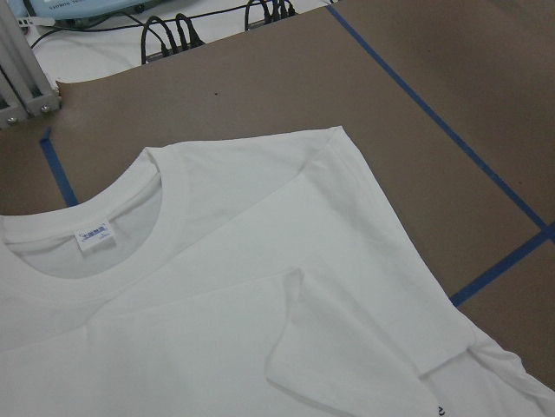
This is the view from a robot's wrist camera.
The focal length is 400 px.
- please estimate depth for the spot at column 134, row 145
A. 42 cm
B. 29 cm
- A. 42 cm
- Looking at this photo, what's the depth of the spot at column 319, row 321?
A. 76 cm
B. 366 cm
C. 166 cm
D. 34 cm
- D. 34 cm
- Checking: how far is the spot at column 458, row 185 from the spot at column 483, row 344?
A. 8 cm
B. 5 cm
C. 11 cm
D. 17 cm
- D. 17 cm
